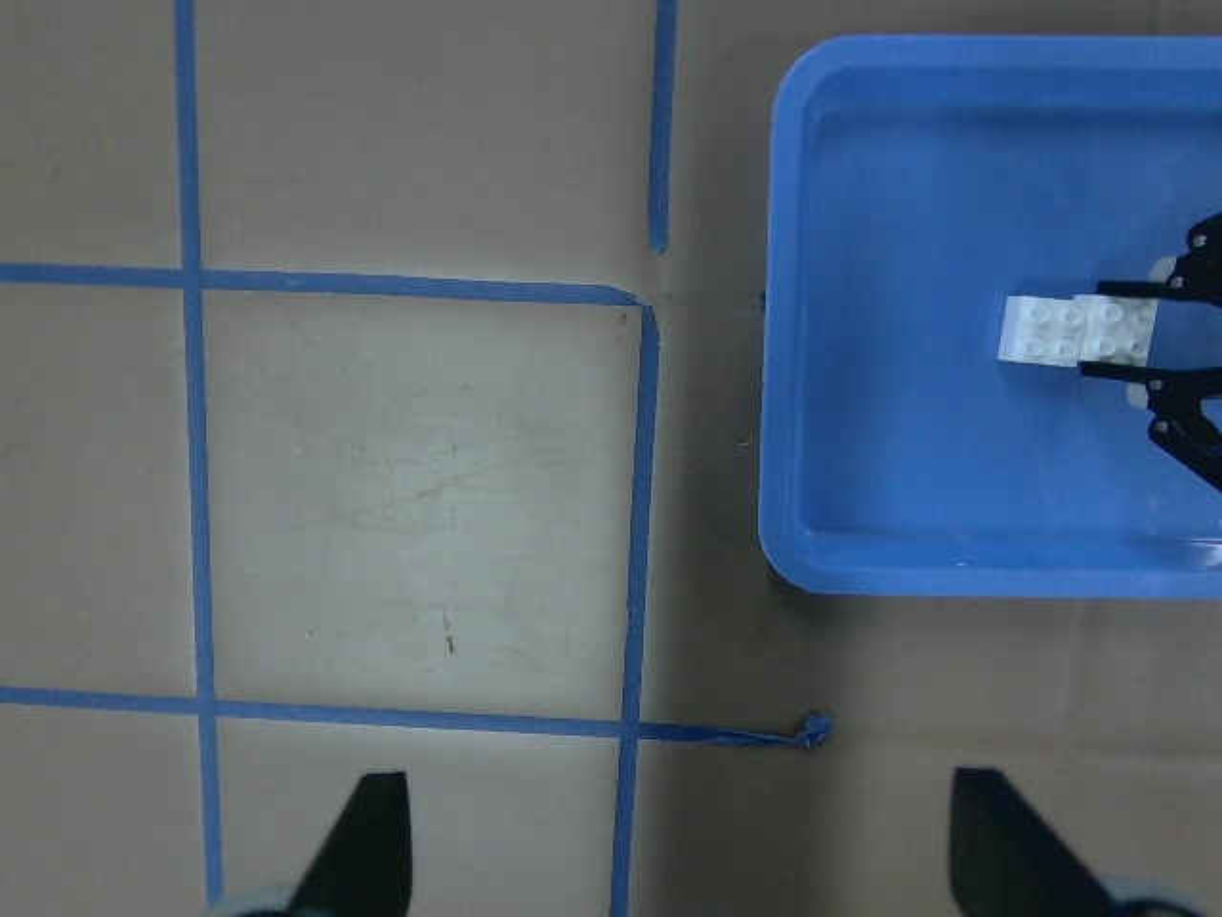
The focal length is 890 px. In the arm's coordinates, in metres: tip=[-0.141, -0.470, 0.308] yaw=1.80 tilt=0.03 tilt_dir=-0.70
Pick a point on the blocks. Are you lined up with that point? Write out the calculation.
Blocks: pixel (1077, 329)
Where the gripper would land: (656, 492)
Error right in the image: about 0.207 m
Error up in the image: about 0.081 m
Image right, in the arm's axes = (cos(yaw), sin(yaw)) = (cos(1.80), sin(1.80)) = (-0.227, 0.974)
Image up, in the arm's axes = (-sin(yaw), cos(yaw)) = (-0.974, -0.227)
Move = error right * image right + error up * image up = 0.207 * (-0.227, 0.974) + 0.081 * (-0.974, -0.227) = (-0.126, 0.183) m
Goal = tip + move = (-0.141, -0.470) + (-0.126, 0.183) = (-0.267, -0.287) m
Distance to move = sqrt((-0.126)^2 + 0.183^2) = 0.222 m
Lined up (within 0.02 m)? 0.222 >= 0.02, so no
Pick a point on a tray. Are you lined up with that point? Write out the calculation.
Tray: pixel (917, 478)
Where the gripper would land: (656, 492)
Error right in the image: about 0.138 m
Error up in the image: about 0.006 m
Image right, in the arm's axes = (cos(yaw), sin(yaw)) = (cos(1.80), sin(1.80)) = (-0.227, 0.974)
Image up, in the arm's axes = (-sin(yaw), cos(yaw)) = (-0.974, -0.227)
Move = error right * image right + error up * image up = 0.138 * (-0.227, 0.974) + 0.006 * (-0.974, -0.227) = (-0.037, 0.133) m
Goal = tip + move = (-0.141, -0.470) + (-0.037, 0.133) = (-0.178, -0.337) m
Distance to move = sqrt((-0.037)^2 + 0.133^2) = 0.138 m
Lined up (within 0.02 m)? 0.138 >= 0.02, so no
